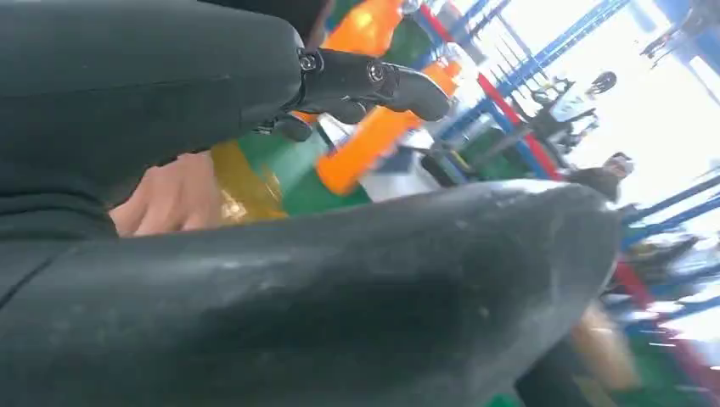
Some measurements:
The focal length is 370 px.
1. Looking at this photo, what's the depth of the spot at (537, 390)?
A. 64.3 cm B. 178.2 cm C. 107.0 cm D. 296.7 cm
A
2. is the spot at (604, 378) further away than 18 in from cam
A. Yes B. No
A
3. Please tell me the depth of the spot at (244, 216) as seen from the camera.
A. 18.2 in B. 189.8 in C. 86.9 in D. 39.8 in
A
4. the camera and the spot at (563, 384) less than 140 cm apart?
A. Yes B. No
A
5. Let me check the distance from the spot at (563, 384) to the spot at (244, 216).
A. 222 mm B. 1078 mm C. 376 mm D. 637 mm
D
